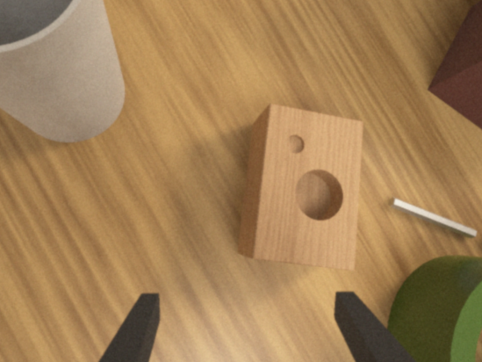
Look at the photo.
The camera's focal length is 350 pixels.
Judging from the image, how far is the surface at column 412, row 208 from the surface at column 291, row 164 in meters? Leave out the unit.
0.096
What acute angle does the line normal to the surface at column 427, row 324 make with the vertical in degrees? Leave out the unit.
90
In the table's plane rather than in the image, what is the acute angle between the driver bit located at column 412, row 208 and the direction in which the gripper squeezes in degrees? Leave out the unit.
20
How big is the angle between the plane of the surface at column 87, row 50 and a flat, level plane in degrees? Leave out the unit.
90
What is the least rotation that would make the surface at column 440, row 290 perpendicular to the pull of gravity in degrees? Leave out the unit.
90
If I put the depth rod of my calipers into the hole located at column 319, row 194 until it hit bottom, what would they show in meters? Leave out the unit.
0.014
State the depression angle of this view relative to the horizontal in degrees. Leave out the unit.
76
